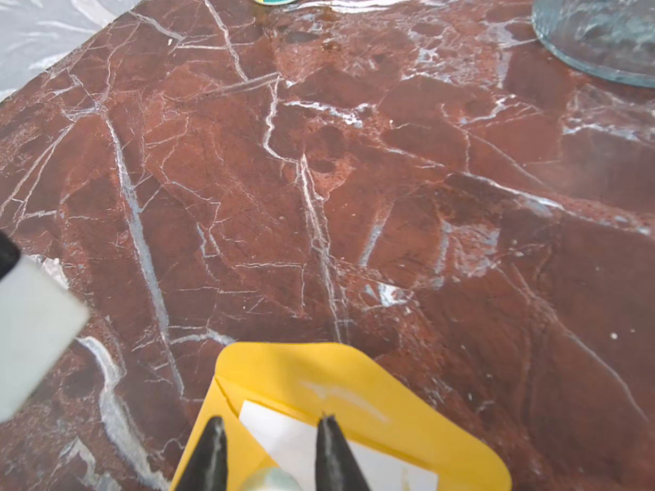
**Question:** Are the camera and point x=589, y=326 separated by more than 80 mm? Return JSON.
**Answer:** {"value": true}

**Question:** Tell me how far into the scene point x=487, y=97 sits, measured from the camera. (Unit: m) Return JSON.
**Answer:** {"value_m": 0.216}

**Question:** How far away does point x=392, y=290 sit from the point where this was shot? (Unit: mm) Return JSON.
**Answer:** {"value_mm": 166}

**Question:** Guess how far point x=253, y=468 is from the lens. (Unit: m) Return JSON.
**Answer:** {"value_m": 0.076}

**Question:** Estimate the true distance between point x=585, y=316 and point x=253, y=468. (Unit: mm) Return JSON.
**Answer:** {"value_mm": 138}

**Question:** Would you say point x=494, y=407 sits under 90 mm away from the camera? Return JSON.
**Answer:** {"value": false}

